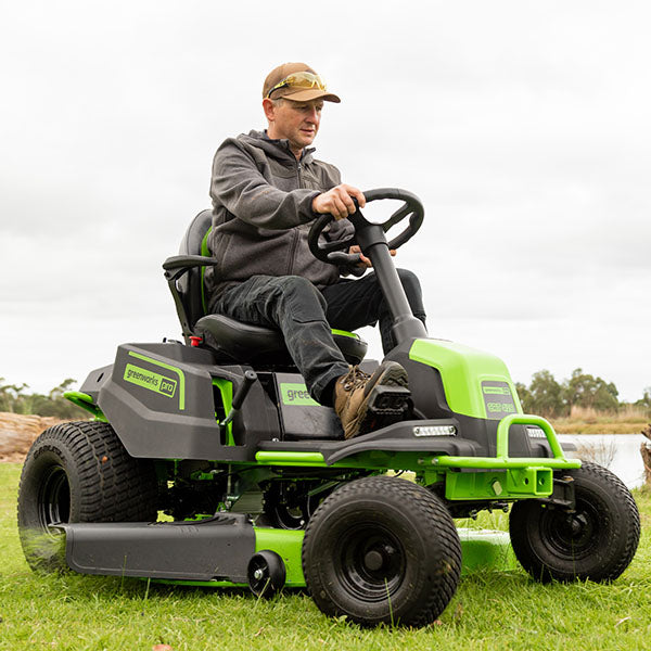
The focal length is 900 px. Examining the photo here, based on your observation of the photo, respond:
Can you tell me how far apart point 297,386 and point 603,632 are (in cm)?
154

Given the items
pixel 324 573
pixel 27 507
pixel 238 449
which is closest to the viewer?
pixel 324 573

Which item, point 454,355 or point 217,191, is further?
point 217,191

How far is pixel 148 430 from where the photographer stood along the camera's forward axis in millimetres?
3795

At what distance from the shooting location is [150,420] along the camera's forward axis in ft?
12.5

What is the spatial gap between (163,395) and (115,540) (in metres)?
0.62

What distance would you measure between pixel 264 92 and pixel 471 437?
2010 mm

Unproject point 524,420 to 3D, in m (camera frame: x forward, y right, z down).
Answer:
(3.17, 0.70, 0.33)

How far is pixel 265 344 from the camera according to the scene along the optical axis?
3789mm

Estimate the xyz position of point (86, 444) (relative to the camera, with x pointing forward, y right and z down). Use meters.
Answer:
(4.00, -1.06, 0.53)

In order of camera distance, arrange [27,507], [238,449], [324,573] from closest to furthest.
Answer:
[324,573]
[238,449]
[27,507]

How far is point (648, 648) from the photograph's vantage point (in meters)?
2.58

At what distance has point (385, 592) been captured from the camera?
2887 millimetres

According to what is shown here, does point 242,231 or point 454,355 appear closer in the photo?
point 454,355

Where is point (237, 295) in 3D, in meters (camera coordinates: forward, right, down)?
(3.89, -0.38, -0.13)

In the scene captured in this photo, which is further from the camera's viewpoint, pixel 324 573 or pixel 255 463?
pixel 255 463

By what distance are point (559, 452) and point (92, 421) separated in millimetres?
2172

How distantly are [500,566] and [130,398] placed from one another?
1.73m

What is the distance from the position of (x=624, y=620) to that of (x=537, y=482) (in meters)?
0.51

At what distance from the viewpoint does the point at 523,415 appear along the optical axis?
10.5 feet

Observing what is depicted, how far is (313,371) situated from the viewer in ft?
11.0

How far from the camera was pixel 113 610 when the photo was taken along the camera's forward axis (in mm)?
3307

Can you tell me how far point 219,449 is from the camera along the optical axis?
3582mm
